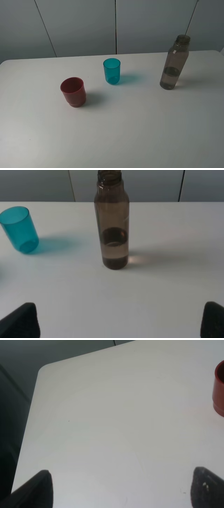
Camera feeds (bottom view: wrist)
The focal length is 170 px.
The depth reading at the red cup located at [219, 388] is 32.0 cm.
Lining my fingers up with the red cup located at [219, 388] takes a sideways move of 19.6 cm right.
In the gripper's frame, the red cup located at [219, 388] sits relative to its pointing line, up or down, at 1.2 cm up.
